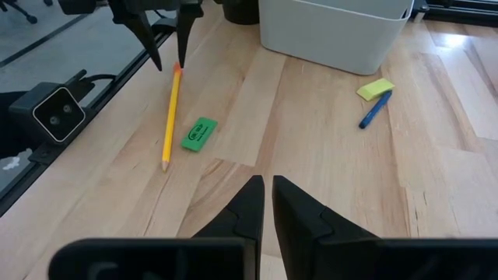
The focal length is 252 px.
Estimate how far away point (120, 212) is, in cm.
21.7
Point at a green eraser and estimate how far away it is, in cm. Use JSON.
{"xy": [199, 133], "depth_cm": 27.1}
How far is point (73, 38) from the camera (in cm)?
199.2
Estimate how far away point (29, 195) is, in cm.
22.6
